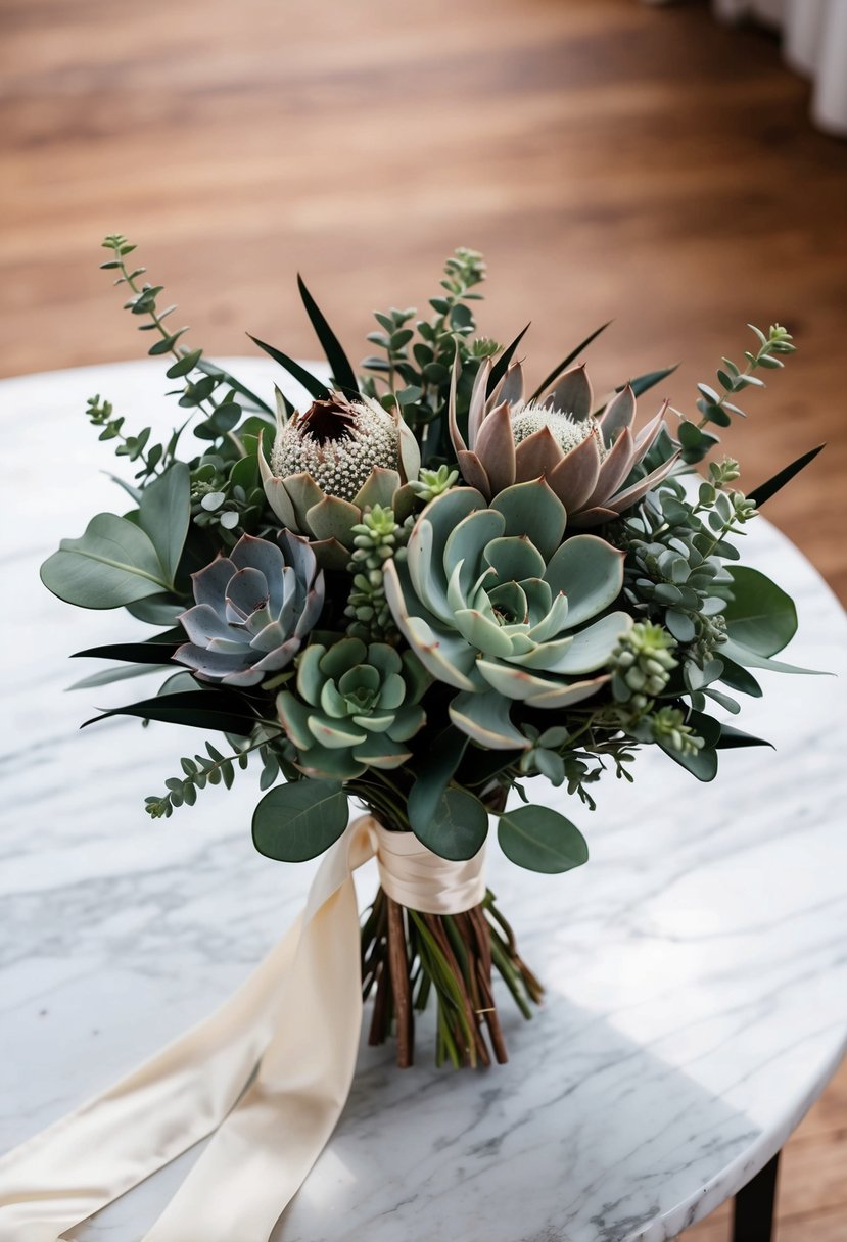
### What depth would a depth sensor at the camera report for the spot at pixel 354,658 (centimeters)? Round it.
91 cm

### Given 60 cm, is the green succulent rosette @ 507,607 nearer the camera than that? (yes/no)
No

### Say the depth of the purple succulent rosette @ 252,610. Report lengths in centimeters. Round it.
93 cm

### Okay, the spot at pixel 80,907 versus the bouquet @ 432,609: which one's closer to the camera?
The bouquet @ 432,609

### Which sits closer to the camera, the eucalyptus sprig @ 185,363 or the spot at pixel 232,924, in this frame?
The eucalyptus sprig @ 185,363

